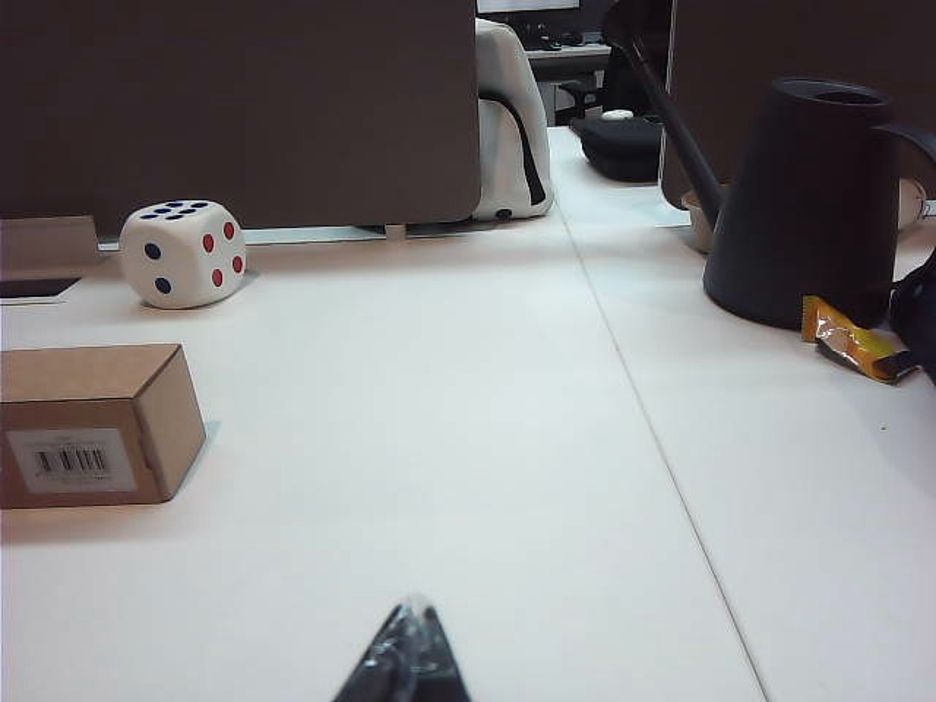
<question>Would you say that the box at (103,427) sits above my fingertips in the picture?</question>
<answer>Yes.</answer>
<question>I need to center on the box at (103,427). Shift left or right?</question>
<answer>Left, judging by the image.</answer>
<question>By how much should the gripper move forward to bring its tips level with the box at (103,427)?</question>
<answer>Close to 206 millimetres.</answer>
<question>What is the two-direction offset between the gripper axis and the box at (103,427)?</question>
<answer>You'd move 187 millimetres left and 132 millimetres down.</answer>
